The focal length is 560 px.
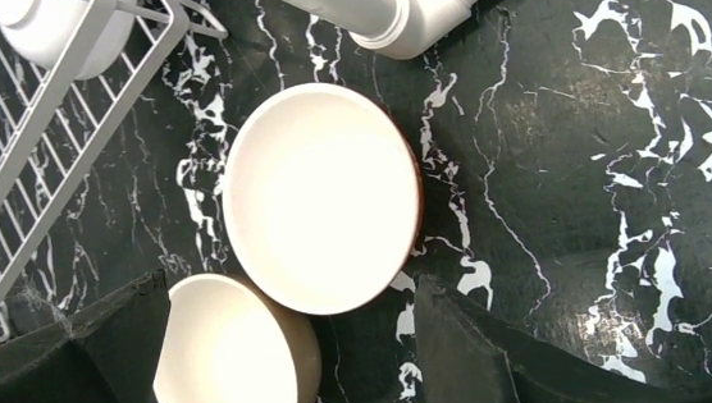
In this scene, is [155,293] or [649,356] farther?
[649,356]

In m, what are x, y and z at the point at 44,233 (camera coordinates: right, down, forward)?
(-0.243, 0.025, 0.413)

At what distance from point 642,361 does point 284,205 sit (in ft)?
0.651

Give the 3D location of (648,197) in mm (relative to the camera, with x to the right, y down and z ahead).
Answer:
(133, -2, 263)

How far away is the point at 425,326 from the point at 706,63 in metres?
0.197

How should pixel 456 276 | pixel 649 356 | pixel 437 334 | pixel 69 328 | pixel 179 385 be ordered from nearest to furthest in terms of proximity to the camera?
pixel 69 328 < pixel 437 334 < pixel 649 356 < pixel 456 276 < pixel 179 385

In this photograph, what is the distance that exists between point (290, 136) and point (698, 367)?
0.743 ft

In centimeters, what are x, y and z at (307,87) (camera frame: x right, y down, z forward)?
(-2.5, -5.7, 28.1)

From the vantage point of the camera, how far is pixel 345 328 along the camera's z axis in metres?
0.343

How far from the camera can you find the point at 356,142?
0.985ft

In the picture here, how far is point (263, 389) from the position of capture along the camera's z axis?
34.9cm

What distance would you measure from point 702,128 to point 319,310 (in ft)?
0.632

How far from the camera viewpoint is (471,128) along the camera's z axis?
30.0 cm

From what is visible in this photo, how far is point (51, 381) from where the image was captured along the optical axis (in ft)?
0.264

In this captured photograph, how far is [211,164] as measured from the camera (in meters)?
0.388

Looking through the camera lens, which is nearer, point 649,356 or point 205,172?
point 649,356

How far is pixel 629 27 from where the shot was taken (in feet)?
0.864

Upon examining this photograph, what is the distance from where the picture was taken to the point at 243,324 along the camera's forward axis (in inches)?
13.88

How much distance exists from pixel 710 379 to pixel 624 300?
47 millimetres

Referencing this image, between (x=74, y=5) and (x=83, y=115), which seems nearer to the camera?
(x=74, y=5)

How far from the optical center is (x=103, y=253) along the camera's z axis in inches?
17.81

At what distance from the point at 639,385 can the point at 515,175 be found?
216 mm

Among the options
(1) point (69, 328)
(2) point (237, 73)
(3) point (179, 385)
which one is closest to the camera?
(1) point (69, 328)
